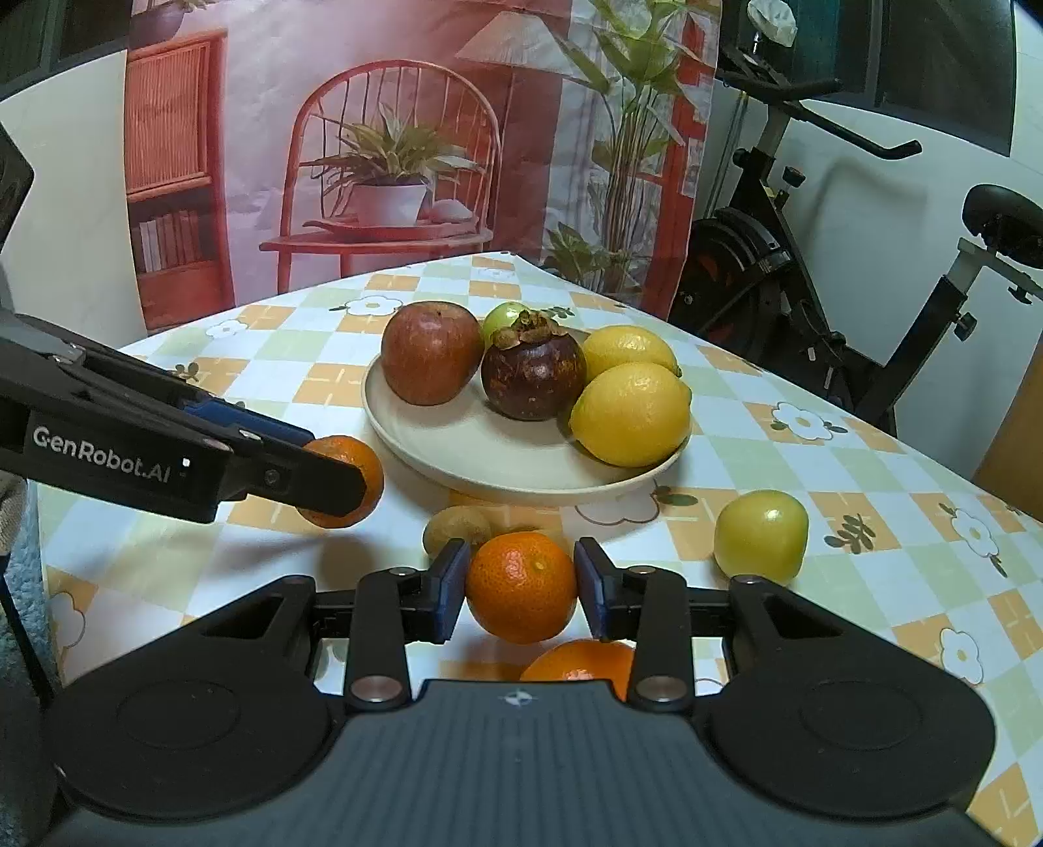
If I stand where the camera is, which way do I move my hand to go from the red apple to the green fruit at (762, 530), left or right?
Right.
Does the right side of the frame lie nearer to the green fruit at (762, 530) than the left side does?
Yes.
